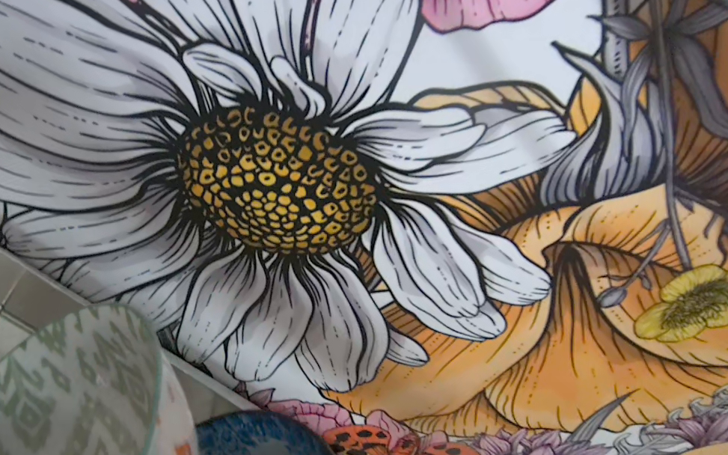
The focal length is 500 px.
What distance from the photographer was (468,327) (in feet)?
1.094

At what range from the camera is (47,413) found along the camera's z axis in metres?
0.161

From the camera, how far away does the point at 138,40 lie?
21.1 cm

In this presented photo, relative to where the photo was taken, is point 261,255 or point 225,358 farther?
point 225,358

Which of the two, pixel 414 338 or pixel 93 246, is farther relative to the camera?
pixel 414 338

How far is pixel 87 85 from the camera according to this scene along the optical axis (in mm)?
218

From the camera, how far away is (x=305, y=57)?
0.226 meters

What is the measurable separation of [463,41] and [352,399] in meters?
0.241

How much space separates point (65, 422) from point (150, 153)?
12.8cm

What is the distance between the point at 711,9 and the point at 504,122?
0.254ft

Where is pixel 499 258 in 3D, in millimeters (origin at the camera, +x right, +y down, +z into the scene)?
(71, 19, 303)

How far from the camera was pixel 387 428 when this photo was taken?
0.397 m

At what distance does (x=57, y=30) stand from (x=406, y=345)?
0.846 feet

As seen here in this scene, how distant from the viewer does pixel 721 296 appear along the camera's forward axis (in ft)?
1.108

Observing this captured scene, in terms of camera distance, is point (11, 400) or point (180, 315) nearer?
point (11, 400)

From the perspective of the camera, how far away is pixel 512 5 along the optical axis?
229mm

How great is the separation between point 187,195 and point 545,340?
24.0cm

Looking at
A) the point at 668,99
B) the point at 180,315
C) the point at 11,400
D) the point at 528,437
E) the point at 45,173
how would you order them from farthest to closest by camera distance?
1. the point at 528,437
2. the point at 180,315
3. the point at 668,99
4. the point at 45,173
5. the point at 11,400

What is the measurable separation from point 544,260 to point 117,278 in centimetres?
24.8

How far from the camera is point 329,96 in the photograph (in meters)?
0.237

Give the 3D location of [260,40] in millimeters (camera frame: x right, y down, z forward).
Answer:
(-46, -73, 220)

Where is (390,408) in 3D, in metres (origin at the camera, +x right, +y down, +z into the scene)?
(0.018, 0.130, 0.382)

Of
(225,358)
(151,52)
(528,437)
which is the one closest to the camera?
(151,52)
